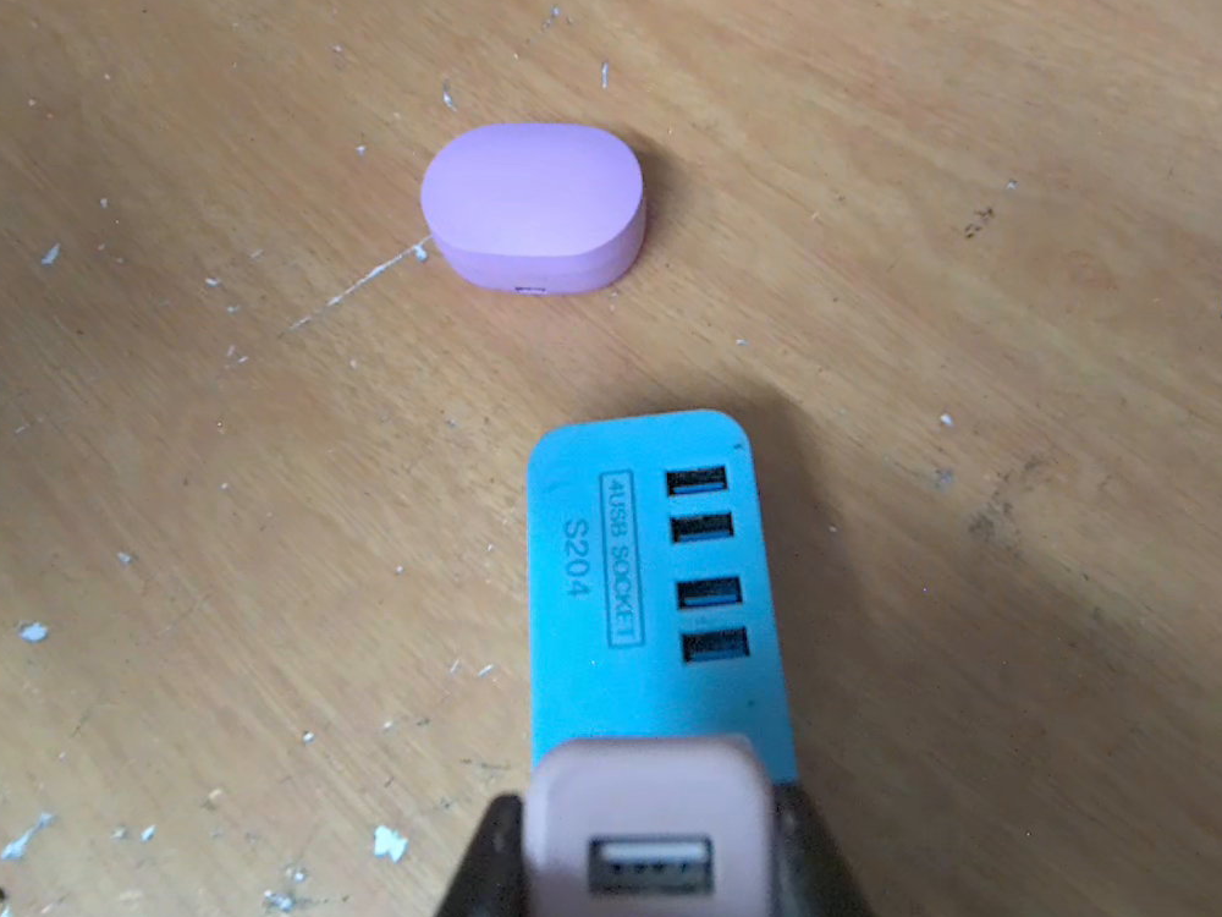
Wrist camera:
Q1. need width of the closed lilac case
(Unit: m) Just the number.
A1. 0.059

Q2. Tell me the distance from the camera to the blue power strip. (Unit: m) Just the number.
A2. 0.165

